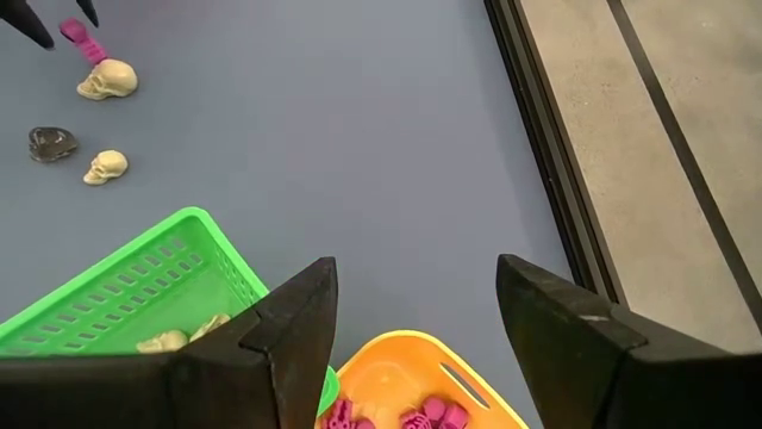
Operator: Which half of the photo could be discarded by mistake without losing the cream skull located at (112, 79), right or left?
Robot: Right
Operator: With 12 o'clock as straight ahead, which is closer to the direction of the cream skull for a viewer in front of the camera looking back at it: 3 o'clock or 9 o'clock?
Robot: 3 o'clock
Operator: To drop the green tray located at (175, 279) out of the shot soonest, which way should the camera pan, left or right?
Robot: Right
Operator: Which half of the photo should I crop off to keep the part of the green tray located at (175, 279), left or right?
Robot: Right
